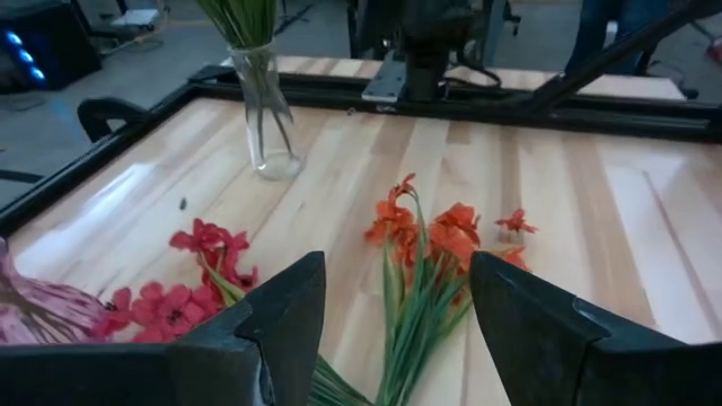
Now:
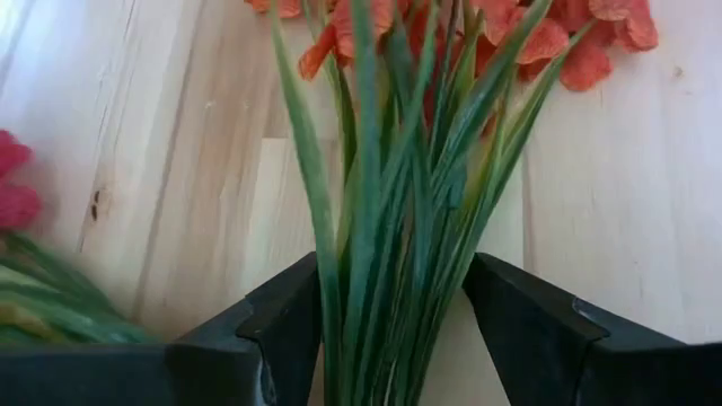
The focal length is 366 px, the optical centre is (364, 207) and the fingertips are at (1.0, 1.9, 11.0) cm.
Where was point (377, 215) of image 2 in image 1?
[412, 316]
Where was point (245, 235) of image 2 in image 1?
[343, 330]
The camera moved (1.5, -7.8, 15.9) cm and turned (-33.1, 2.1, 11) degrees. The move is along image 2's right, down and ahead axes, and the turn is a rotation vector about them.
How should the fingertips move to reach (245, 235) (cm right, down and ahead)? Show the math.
Same point in image 1: (343, 330)
Lens distortion: small
Without the rotation = (343, 330) rotated by (33.1, -2.1, -11) degrees = (333, 117)
Disparity in y = 117 - 235 = -118 px
Pixels from centre = 117 - 207 = -90 px
Depth = (focal length * move down - pixels from centre * move ahead) / disparity = (366 * (-7.8) - (-90) * 15.9) / (-118) = (-2854.8 - (-1431)) / (-118) = -1423.8 / (-118) = 12.1 cm
Right of the camera = (x - centre x) * depth / focal length = (245 - 364) * 12.1 / 366 = -3.9 cm
Down from the camera = (y - centre y) * depth / focal length = (235 - 207) * 12.1 / 366 = 0.9 cm
From the fingertips = (right, down, depth) - fingertips = (-3.9, 0.9, 12.1) - (1.0, 1.9, 11.0) = (-4.9, -1.0, 1.1) cm
Between the fingers? maybe
